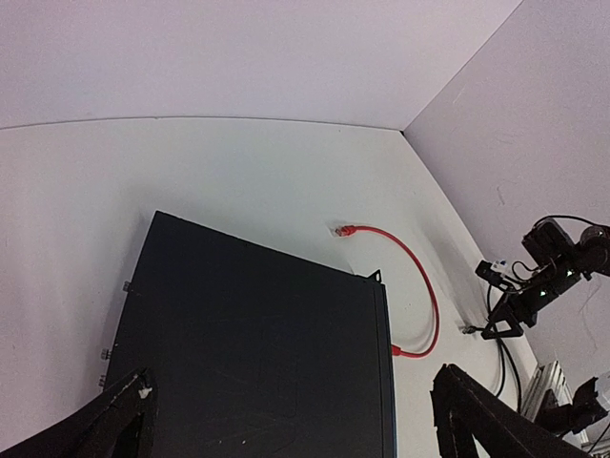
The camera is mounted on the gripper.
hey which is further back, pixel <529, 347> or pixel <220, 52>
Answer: pixel <529, 347>
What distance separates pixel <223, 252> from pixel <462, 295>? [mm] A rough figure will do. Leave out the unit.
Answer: 471
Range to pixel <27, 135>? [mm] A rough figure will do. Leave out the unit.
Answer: 310
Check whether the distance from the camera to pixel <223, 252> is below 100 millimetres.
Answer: No.
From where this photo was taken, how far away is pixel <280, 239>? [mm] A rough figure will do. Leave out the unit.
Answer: 425
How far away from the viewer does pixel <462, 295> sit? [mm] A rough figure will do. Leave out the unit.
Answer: 557
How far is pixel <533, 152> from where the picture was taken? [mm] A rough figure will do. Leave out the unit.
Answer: 592
